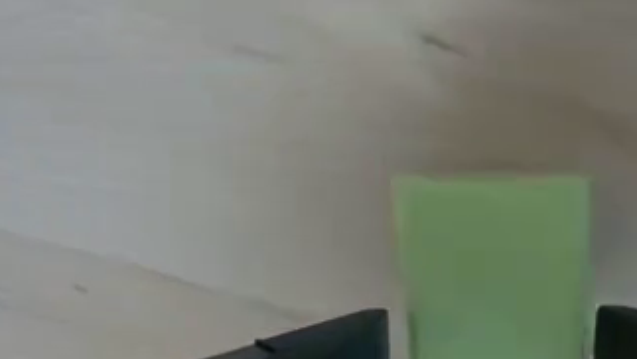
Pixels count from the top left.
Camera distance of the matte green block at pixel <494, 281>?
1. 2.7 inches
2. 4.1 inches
2

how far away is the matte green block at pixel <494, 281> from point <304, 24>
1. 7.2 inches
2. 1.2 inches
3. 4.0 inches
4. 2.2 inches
4

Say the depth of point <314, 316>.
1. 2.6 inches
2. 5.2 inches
2

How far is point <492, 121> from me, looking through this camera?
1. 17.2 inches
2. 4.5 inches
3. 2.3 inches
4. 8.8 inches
2

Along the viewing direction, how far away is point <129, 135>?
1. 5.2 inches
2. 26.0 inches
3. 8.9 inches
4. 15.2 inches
1

